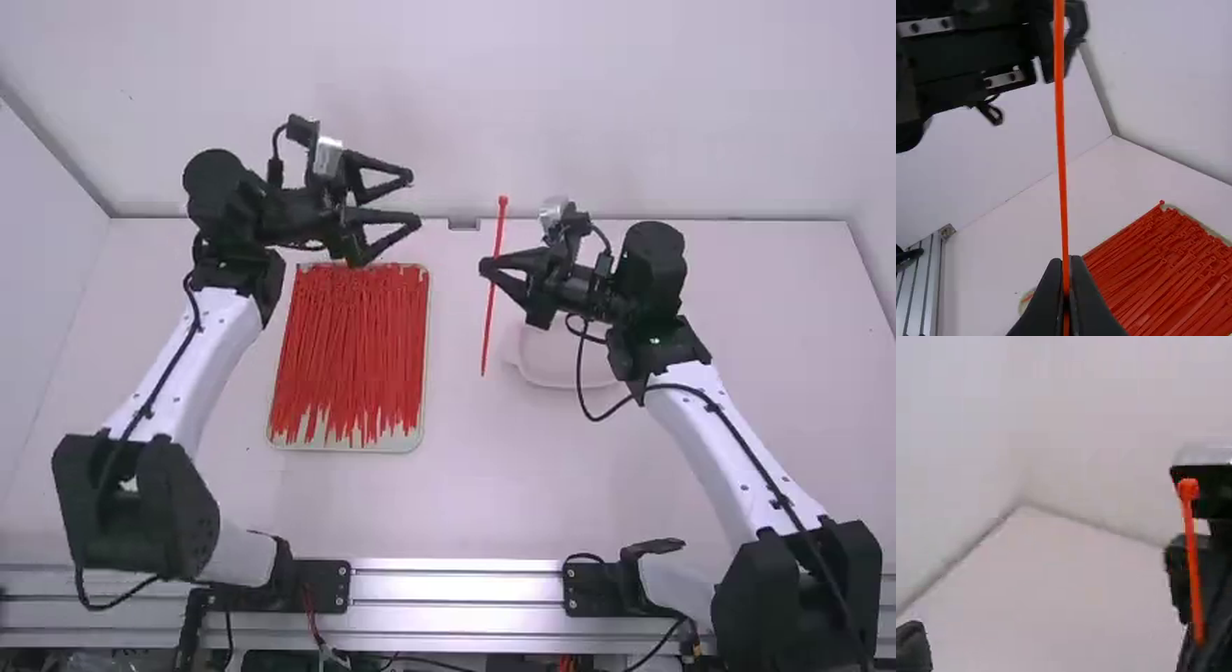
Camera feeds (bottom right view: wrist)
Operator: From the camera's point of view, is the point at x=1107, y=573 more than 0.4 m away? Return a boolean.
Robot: True
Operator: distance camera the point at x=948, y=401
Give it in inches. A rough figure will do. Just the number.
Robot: 28
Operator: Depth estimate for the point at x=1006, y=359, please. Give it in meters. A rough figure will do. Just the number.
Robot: 0.87
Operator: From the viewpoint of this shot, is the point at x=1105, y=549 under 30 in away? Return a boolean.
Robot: False
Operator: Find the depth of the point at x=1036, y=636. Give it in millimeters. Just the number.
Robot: 693
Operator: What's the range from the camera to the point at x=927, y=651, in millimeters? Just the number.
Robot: 101
